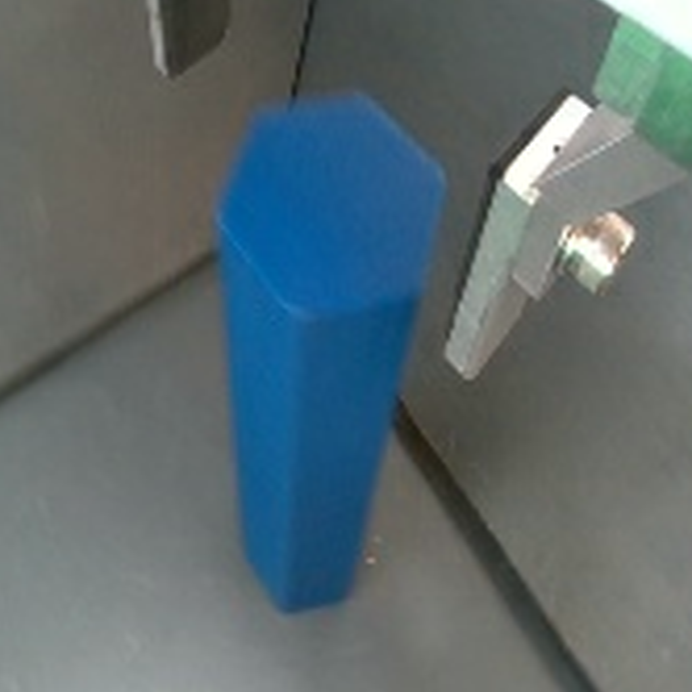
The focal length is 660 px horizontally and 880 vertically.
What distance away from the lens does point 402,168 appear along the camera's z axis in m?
0.145

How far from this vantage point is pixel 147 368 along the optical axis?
11.35 inches

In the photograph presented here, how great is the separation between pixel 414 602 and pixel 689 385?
0.371ft

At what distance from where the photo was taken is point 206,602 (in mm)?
250

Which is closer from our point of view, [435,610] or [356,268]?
[356,268]

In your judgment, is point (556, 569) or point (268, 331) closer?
point (268, 331)

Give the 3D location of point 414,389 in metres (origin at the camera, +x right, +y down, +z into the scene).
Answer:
(0.028, 0.013, 0.280)

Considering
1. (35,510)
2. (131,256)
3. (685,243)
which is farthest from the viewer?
(131,256)

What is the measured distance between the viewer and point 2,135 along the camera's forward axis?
0.254 m

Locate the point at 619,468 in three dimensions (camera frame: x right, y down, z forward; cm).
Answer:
(9.5, 3.2, 24.2)

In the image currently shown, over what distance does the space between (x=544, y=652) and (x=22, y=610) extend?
0.647ft

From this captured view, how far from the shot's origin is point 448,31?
281 mm

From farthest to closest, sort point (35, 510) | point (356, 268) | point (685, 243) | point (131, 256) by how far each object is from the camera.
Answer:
point (131, 256), point (35, 510), point (685, 243), point (356, 268)

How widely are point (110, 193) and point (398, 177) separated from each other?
7.08 inches

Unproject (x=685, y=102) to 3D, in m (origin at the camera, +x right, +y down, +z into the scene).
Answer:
(0.045, -0.024, 0.090)

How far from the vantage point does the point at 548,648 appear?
0.847 ft

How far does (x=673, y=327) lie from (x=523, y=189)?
0.505 feet

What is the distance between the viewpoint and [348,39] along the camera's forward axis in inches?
12.02

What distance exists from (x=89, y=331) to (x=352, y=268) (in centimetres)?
19.6

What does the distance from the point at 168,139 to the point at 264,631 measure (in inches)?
6.49

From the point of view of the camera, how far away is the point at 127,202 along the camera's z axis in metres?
0.284

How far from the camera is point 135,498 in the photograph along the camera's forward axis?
263 millimetres

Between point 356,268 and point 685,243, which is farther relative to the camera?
point 685,243
